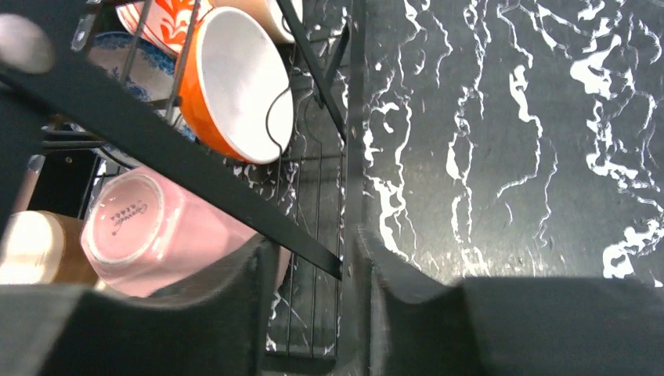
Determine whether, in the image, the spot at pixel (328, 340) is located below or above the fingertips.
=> Below.
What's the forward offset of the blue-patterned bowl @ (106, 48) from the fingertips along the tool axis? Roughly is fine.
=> 25 cm.
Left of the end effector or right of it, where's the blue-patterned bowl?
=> Left.
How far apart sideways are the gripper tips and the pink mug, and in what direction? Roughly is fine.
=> 8 cm to the left.
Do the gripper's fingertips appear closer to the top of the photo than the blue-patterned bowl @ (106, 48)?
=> No.
